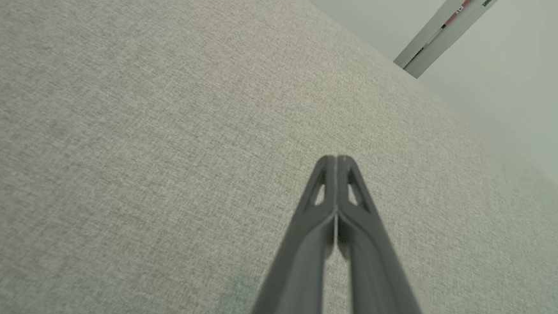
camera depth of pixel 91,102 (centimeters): 17.3
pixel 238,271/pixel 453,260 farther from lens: pixel 453,260
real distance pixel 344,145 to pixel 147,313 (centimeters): 16.3
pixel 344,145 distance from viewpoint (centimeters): 23.6
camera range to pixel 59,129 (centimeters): 16.0
